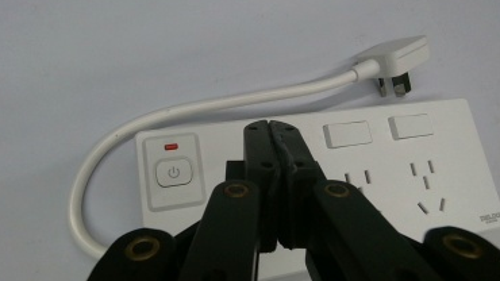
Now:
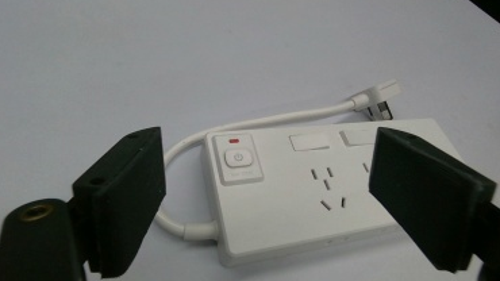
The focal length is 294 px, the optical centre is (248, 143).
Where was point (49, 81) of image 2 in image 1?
out of view
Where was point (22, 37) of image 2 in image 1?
out of view
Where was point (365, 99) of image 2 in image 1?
[374, 68]
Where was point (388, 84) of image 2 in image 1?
[412, 49]
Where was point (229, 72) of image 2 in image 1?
[190, 16]
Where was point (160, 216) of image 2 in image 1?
[80, 240]
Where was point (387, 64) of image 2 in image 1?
out of view
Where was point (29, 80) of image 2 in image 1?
out of view
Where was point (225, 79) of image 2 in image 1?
[183, 28]
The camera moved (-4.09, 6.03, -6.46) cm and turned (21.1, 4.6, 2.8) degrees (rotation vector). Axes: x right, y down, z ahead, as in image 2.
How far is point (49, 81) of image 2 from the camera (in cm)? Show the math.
Same point in image 1: out of view, so can't triangulate
Depth ≈ 22.9 cm
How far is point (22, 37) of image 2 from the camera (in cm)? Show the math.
Same point in image 1: out of view, so can't triangulate
Depth ≈ 24.8 cm
